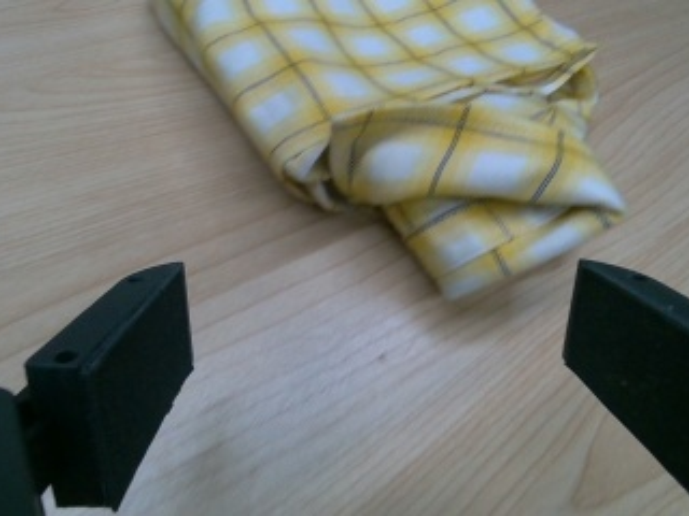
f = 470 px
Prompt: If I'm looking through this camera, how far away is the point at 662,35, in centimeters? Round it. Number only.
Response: 28

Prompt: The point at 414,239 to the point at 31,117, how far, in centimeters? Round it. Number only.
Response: 16

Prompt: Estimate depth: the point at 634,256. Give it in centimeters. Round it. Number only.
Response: 19

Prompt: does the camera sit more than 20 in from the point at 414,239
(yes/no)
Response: no

